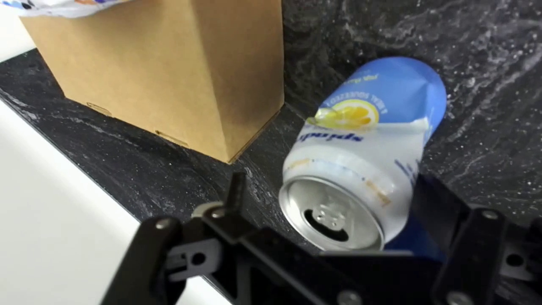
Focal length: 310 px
Measured in 3D, the distance from the can near [360, 148] to point [19, 155] is 439 mm.
Behind the can near [360, 148], at a greater camera distance, sits point [288, 89], by 129 mm.
Between point [251, 280] and point [66, 65], the one that lies farther from the camera is point [66, 65].
